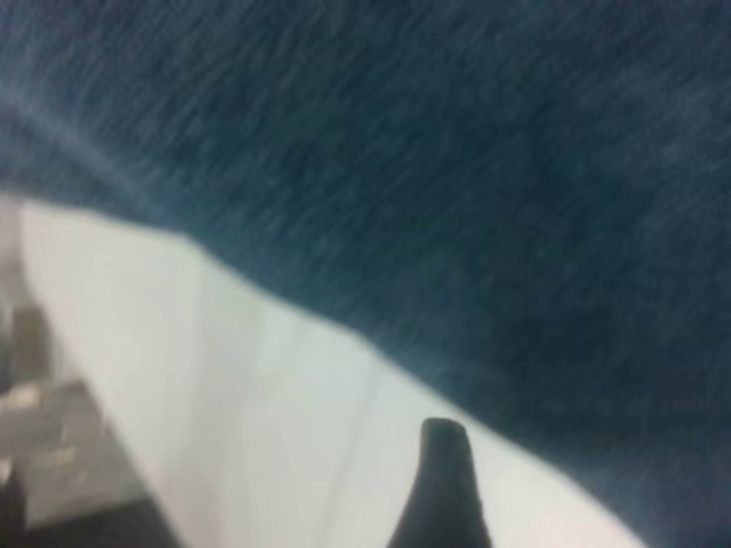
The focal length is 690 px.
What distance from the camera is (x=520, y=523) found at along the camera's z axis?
3.53 inches

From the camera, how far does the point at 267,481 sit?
36.0 centimetres

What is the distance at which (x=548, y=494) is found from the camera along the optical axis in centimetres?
22.2

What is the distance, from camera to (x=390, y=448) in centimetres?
27.7

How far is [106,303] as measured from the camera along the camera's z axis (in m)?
0.534

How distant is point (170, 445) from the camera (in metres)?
0.465

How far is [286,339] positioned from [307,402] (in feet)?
0.105

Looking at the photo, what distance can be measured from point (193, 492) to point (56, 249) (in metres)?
0.294

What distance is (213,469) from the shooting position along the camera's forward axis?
0.411 m

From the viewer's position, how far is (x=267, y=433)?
1.166 ft

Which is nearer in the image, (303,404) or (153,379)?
(303,404)

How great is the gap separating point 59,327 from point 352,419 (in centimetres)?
44.8

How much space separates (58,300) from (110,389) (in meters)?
0.133

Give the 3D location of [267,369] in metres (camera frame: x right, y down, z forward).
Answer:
(-0.046, 0.045, 0.350)

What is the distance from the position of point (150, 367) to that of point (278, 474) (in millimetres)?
168

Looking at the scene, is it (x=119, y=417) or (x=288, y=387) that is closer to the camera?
(x=288, y=387)

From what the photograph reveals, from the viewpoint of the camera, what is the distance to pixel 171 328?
1.447 feet

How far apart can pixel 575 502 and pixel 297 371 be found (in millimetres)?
150

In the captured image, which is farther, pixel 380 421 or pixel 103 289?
pixel 103 289

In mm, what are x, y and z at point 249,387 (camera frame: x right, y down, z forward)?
(-58, 57, 367)

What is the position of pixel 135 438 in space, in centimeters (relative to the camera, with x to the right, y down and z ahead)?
(-16.6, 11.8, 52.0)
